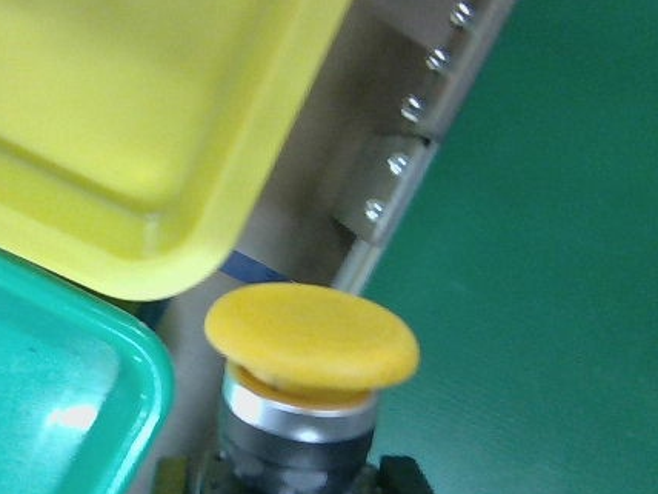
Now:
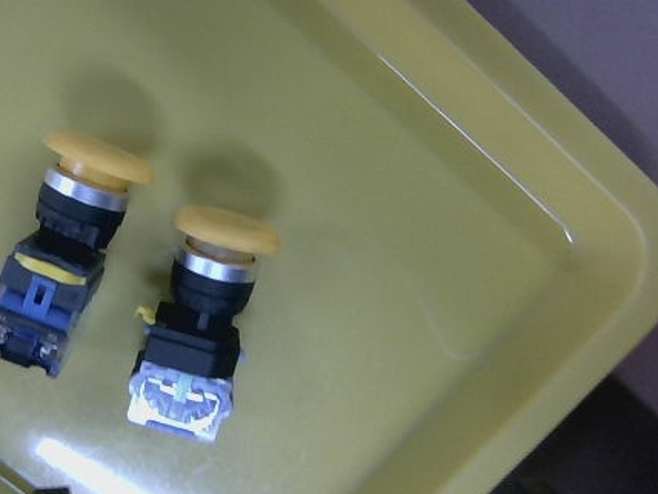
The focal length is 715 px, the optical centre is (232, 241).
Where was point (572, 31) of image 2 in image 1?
out of view
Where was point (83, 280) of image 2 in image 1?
out of view
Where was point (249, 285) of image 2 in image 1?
out of view
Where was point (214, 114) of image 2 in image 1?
out of view
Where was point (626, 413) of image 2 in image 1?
out of view
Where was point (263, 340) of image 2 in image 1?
out of view
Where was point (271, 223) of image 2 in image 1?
out of view
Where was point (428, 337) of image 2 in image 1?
out of view
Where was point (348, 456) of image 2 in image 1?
out of view
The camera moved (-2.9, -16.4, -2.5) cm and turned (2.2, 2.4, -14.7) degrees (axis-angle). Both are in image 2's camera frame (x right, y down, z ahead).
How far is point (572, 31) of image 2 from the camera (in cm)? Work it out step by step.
Same point in image 1: out of view, so can't triangulate
Depth by eye ~ 25.4 cm
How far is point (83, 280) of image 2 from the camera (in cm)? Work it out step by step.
Same point in image 1: out of view, so can't triangulate
Depth by eye ~ 22.9 cm
